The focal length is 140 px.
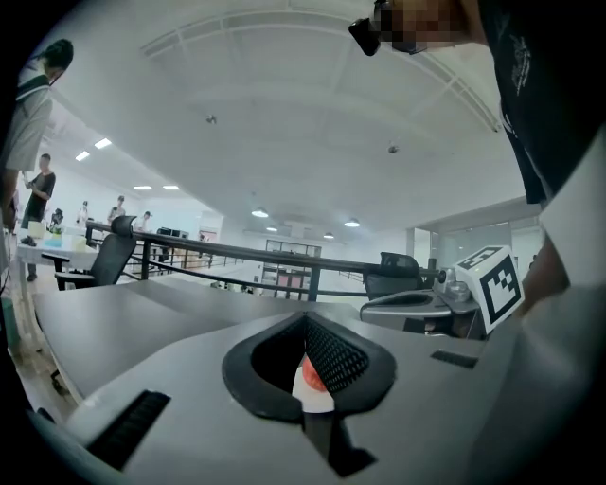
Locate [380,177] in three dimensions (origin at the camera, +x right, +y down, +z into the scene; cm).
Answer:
(180.6, -153.6, 302.7)

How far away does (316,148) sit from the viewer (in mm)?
2777

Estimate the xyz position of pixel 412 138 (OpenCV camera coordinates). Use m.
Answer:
(1.996, -1.912, 1.932)

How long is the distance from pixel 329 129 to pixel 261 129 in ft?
4.49

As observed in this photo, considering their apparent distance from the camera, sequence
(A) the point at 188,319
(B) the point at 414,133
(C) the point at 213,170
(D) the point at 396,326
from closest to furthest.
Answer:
(D) the point at 396,326 < (A) the point at 188,319 < (B) the point at 414,133 < (C) the point at 213,170

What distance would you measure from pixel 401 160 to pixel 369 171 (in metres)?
0.75

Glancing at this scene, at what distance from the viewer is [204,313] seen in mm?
449

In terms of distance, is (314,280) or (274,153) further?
(274,153)

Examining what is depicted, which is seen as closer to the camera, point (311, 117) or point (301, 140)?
point (311, 117)

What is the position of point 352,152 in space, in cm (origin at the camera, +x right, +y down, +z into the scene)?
(101.4, -189.6, 265.0)

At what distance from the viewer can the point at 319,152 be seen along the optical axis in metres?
2.85

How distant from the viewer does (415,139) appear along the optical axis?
6.320 ft

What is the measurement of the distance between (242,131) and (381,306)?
364.5 cm

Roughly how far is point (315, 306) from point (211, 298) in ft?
1.82

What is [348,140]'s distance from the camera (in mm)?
2436

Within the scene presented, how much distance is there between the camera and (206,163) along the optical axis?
2.98 meters

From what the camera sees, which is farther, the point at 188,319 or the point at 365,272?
the point at 365,272

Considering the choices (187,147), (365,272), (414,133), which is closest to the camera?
(365,272)

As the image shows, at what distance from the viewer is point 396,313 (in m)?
0.14

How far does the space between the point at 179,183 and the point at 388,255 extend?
158.71 inches

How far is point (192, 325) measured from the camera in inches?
13.69

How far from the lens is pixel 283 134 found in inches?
100.26

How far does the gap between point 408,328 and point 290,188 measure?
439.7cm
